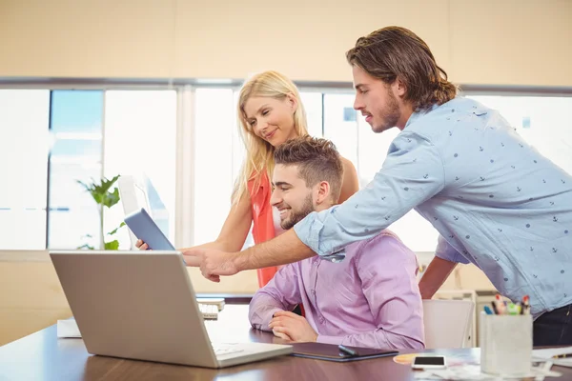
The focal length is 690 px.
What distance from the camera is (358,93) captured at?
68.5 inches

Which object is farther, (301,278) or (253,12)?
(253,12)

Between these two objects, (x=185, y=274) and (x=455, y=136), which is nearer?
(x=185, y=274)

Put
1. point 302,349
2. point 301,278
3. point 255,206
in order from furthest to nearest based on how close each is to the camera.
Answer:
point 255,206 > point 301,278 > point 302,349

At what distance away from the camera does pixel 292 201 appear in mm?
1889

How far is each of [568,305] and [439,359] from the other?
19.9 inches

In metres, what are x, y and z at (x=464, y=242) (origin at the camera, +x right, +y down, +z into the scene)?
(0.40, 0.12, 1.56)

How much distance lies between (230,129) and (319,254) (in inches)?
136

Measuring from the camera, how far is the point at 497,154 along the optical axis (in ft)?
4.98

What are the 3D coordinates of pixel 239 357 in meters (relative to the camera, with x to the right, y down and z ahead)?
(-0.08, 0.28, 1.18)

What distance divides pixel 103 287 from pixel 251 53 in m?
3.82

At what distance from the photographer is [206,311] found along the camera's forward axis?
203cm

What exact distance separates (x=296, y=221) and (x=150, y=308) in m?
0.79

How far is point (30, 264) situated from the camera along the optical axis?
4836 millimetres

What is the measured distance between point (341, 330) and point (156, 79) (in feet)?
11.7

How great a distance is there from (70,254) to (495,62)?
4351 mm

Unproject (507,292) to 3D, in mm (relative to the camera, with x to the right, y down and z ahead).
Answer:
(491, 227, 1529)

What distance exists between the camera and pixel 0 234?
4.92 metres

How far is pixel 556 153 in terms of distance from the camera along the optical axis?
509 centimetres

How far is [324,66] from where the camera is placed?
487 cm

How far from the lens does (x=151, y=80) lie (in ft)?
16.0

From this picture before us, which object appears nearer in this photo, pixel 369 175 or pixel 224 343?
pixel 224 343

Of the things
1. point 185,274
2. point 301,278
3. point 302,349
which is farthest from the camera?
point 301,278
